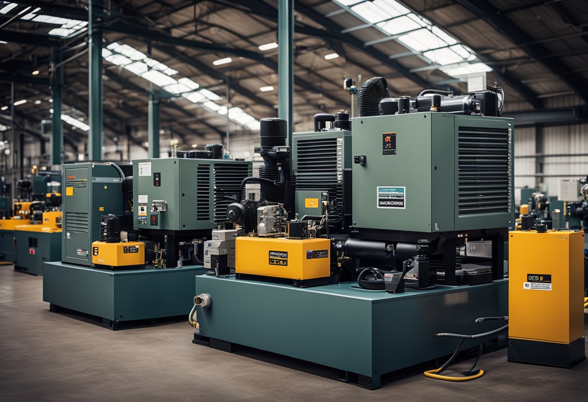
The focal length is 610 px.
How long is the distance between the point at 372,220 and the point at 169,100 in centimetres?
1574

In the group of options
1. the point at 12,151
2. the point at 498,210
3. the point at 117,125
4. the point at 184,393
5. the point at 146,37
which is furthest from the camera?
the point at 117,125

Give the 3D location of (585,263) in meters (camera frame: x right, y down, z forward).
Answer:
(3.06, 0.65, 6.36)

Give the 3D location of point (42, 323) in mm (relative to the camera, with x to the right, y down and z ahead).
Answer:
(-2391, 1165, 5758)

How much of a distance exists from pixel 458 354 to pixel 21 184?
9.35m

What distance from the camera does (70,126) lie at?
27156 mm

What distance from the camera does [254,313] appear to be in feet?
14.1

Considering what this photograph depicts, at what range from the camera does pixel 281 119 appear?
5.04 m

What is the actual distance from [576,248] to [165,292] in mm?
3514

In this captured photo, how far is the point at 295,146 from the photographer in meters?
4.88

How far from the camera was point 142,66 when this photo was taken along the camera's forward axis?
17.3 m

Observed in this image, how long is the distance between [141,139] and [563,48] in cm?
1770

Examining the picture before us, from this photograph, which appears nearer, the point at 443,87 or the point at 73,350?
the point at 73,350

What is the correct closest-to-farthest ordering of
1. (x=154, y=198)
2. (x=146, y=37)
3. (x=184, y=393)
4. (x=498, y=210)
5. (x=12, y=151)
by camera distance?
(x=184, y=393) → (x=498, y=210) → (x=154, y=198) → (x=146, y=37) → (x=12, y=151)

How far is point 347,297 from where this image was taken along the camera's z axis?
3.66 m

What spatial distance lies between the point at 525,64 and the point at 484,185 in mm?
10638

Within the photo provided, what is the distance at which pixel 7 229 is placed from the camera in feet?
34.8

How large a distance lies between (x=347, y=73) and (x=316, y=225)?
37.8 feet

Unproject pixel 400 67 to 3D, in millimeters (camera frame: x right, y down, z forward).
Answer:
(2596, -3256, 14758)

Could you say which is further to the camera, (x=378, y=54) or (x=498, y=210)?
(x=378, y=54)

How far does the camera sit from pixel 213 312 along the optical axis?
15.2 ft

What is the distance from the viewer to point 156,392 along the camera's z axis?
3615mm

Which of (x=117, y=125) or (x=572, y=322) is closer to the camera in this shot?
(x=572, y=322)
